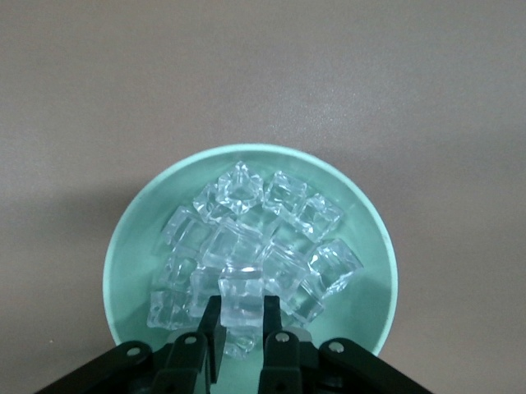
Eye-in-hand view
Query: From what you can see on screen, is the ice cube seen at x=285, y=193 up or down from the bowl seen at x=358, y=313?
A) up
B) down
Result: A) up
Query: Should the bowl seen at x=358, y=313 go left or right if it is to be horizontally centred in this photo?
A) left
B) right
Result: A) left
Query: Is the ice cube seen at x=285, y=193 too broad to fit between fingers with a 4 centimetres opening?
A) Yes
B) No
Result: B) No
